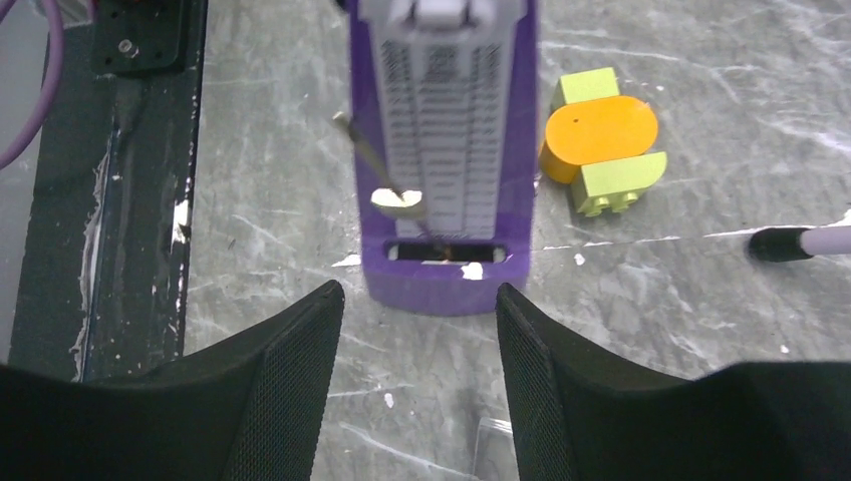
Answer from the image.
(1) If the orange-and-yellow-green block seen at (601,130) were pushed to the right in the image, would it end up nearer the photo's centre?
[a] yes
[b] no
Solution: b
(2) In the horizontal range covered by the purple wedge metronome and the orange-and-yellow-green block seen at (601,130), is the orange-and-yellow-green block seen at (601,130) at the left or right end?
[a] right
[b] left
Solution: a
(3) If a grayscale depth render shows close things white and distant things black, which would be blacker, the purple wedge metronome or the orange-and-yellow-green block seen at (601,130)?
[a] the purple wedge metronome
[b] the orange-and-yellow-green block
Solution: b
